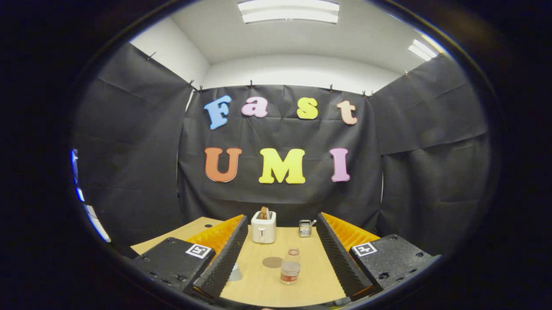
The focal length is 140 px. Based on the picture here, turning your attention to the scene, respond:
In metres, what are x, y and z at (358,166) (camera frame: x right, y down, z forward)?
(0.684, 0.101, 1.048)

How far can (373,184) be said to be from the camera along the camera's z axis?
39.18 inches

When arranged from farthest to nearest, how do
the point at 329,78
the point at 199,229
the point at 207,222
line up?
the point at 329,78, the point at 207,222, the point at 199,229

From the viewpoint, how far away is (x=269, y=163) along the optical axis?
108.7 centimetres

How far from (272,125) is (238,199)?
73.3cm

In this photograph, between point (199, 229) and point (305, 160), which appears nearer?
point (199, 229)

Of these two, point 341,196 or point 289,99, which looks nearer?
point 341,196

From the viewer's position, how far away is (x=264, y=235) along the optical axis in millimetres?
614

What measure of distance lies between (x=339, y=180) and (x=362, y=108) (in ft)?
2.832

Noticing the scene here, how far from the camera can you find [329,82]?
1.338 meters

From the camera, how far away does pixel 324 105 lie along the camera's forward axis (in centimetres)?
120.5

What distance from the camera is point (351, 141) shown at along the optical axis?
109.1 centimetres

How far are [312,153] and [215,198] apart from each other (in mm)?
878

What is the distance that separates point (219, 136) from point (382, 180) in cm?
150.4

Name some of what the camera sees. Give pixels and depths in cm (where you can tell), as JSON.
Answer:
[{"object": "table", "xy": [311, 281]}, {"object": "small metal rack", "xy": [306, 228], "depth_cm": 71.4}]

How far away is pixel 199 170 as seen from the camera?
1.100m

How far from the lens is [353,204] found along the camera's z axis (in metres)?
0.969

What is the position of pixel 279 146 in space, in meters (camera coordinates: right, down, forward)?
(0.027, -0.073, 1.120)
